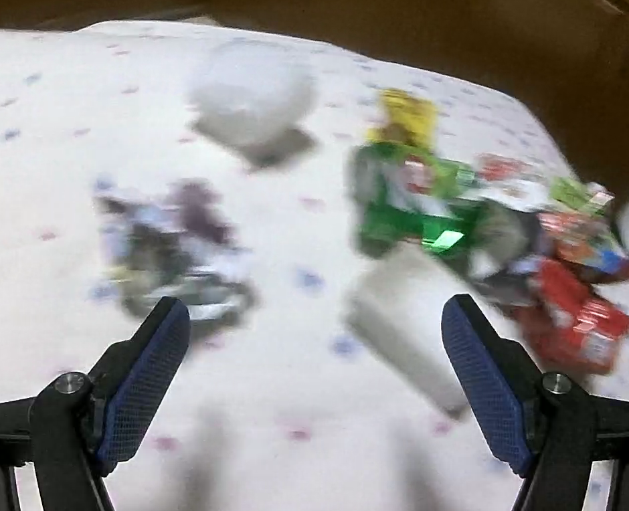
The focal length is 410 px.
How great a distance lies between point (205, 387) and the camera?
0.17m

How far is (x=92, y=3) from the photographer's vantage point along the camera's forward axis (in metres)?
1.00

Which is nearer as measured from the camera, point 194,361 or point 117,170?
point 194,361

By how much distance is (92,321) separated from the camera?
0.17m

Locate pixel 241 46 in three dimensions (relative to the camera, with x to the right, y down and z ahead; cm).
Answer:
(-4.9, -13.5, 24.4)

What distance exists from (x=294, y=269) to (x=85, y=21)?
1.31 metres

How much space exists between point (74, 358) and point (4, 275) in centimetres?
6.3

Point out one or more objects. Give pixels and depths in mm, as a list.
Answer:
- foil ball [178, 249]: 171 mm
- white crumpled ball [251, 100]: 235 mm

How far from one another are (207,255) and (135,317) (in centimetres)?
4.9

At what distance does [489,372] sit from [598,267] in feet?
0.56

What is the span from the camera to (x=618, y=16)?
47.4cm

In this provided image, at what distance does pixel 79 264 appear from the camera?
0.19 m

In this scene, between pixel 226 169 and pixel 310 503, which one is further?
pixel 226 169

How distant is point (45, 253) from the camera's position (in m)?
0.19

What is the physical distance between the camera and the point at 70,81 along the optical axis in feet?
0.89

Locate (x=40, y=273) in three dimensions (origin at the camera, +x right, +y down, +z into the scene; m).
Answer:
(-0.140, 0.014, 0.180)

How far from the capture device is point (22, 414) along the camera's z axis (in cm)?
6.7

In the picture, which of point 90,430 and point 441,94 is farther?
point 441,94
